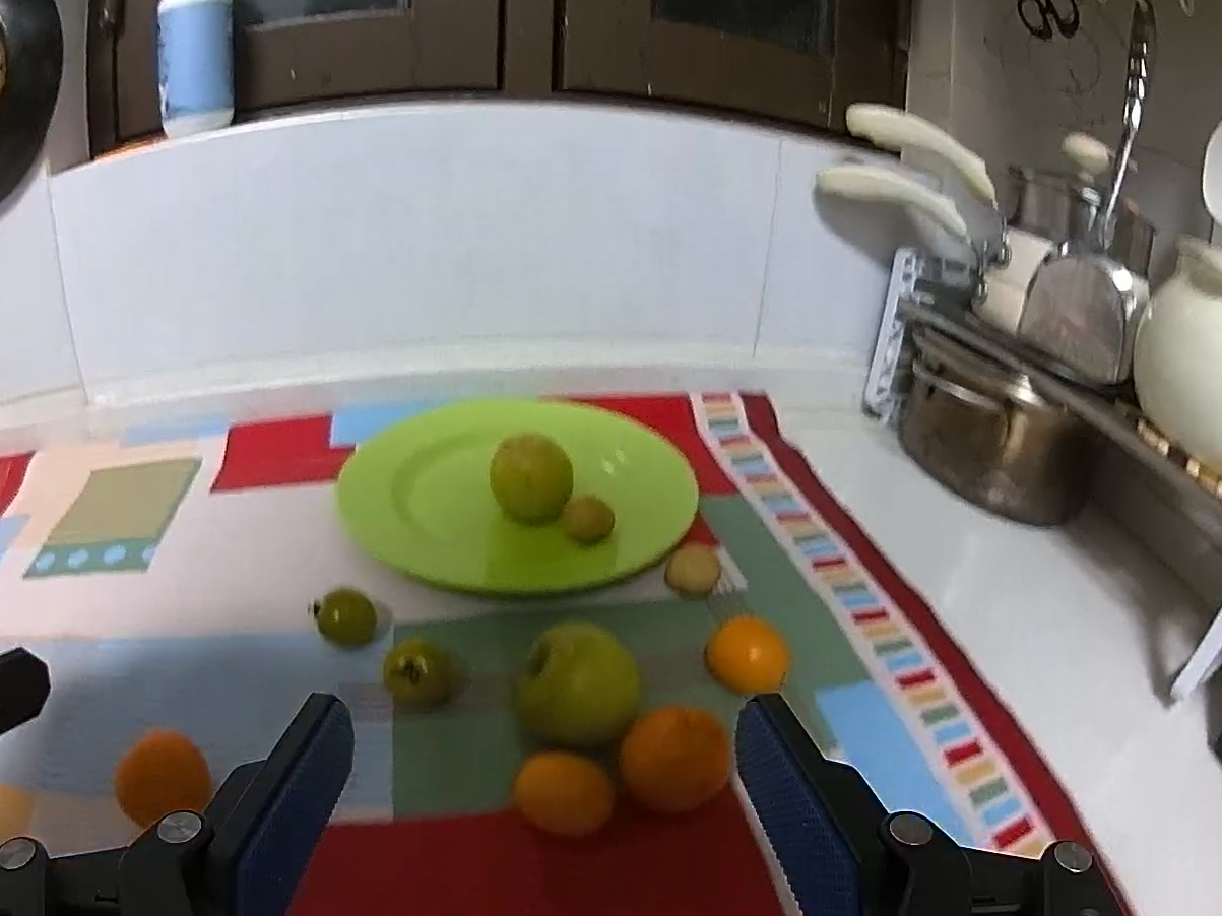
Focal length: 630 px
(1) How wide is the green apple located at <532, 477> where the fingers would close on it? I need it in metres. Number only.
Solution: 0.050
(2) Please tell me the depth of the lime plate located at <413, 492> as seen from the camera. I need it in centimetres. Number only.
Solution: 39.0
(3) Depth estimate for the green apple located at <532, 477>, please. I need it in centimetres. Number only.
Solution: 34.5
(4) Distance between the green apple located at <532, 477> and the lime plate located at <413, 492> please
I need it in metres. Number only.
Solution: 0.088
